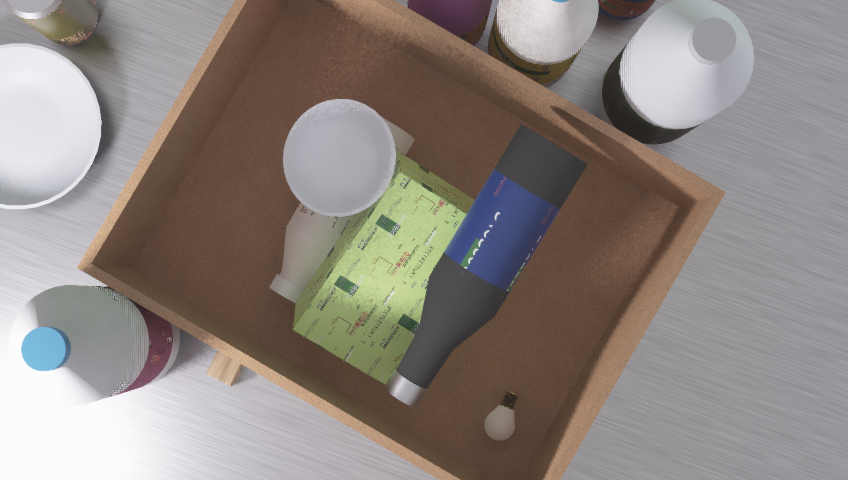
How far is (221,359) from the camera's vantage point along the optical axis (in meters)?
1.33

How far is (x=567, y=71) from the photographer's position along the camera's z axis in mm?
1361

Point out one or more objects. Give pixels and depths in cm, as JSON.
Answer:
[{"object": "bottle", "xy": [88, 345], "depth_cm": 107.8}, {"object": "bowl", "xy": [339, 157], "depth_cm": 125.6}]

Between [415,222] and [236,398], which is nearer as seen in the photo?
[415,222]

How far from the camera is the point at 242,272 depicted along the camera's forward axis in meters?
1.35

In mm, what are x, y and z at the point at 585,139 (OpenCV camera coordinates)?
(132, -82, 1265)

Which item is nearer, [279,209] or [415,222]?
[415,222]

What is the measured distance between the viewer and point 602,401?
118.0 cm

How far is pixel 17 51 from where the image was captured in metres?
1.33

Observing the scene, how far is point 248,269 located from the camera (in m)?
1.35

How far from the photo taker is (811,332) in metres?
1.35

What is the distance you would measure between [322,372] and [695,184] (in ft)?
1.22

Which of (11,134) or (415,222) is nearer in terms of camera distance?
(415,222)

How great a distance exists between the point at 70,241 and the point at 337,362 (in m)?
0.26

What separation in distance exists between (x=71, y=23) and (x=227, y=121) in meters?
0.16

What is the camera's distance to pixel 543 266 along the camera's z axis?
1351 mm

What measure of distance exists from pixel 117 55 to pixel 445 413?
42.5 cm

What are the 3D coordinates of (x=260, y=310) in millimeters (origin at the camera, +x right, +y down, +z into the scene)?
(-142, 61, 1349)
